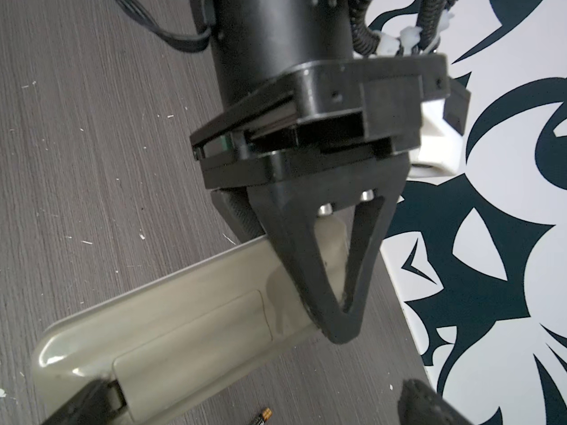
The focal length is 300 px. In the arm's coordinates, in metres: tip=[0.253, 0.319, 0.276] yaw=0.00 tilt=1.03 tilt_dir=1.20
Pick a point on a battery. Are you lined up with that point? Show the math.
Battery: at (257, 424)
Spot straight below the gripper: (221, 393)
Gap right in the picture ≈ 0.164 m
Gap up in the picture ≈ -0.038 m
Picture right, in the arm's axes = (cos(yaw), sin(yaw)) = (cos(0.00), sin(0.00)) = (1.000, 0.000)
Picture up, in the arm's axes = (-sin(yaw), cos(yaw)) = (0.000, 1.000)
Move = gap right × picture right + gap up × picture up = 0.164 × (1.000, 0.000) + (-0.038) × (0.000, 1.000) = (0.164, -0.038) m
Target = tip + move = (0.253, 0.319) + (0.164, -0.038) = (0.417, 0.281) m
Distance to move = √(0.164² + (-0.038)²) = 0.168 m
Lined up (within 0.02 m)? 0.168 ≥ 0.02, so no
